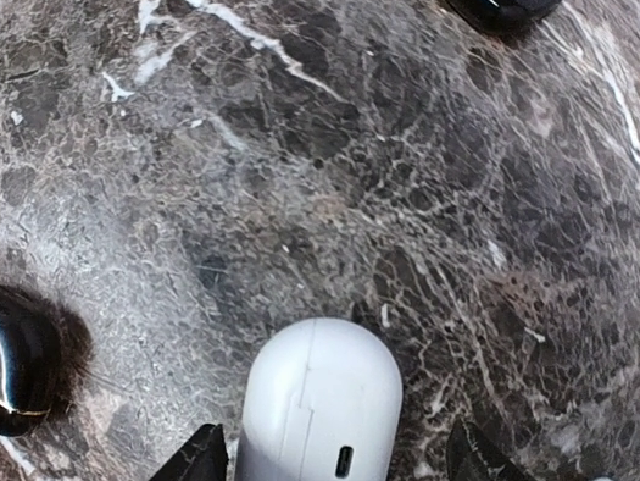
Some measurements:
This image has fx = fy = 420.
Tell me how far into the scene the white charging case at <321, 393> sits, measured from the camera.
9.5 centimetres
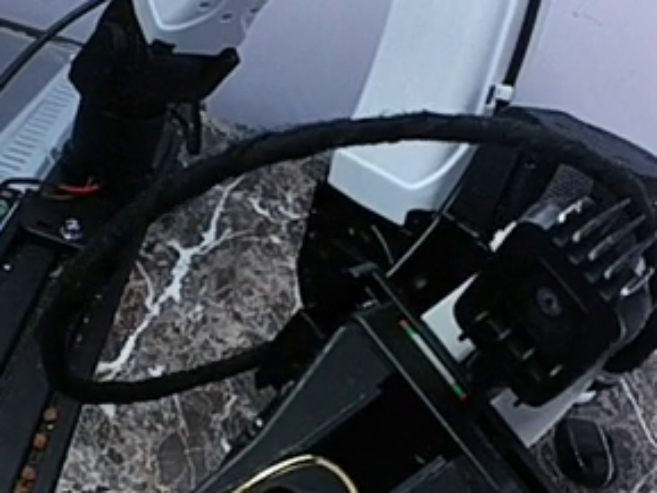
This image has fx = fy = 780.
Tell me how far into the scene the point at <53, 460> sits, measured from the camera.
34.7 centimetres
